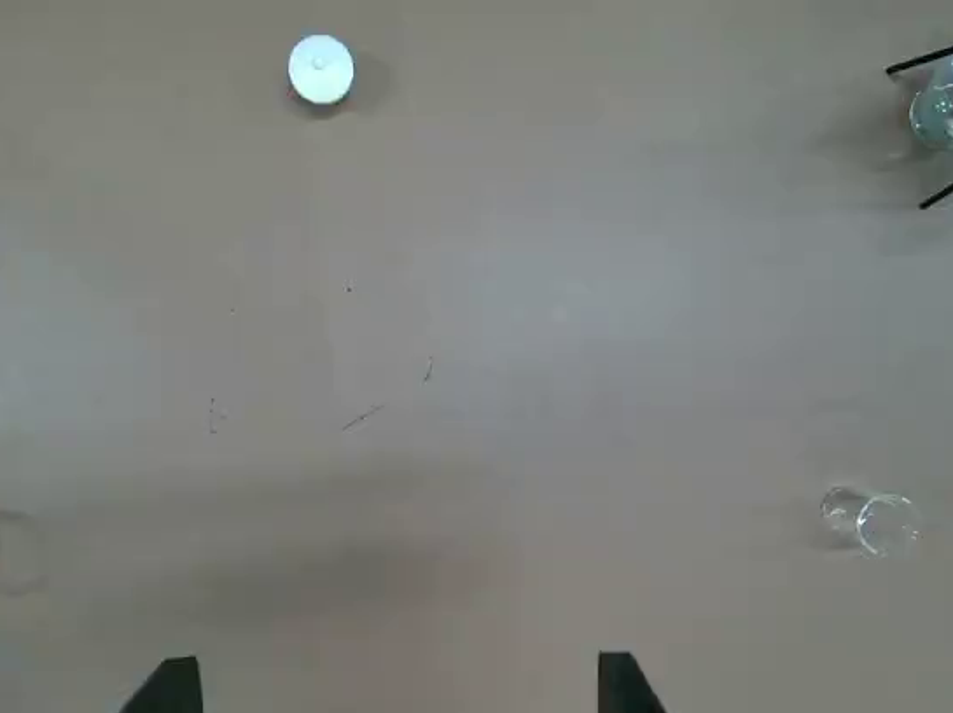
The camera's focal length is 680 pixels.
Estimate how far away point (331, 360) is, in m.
0.595
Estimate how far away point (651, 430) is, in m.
0.595
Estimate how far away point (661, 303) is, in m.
0.585
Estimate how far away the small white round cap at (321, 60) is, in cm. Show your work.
Physical span ≈ 5.3 cm
Edges: (321, 35), (321, 103)
Span in pixels = 103 - 35 = 68 px
Depth = focal length · physical span / span in pixels = 680 · 5.3 / 68 = 53.0 cm
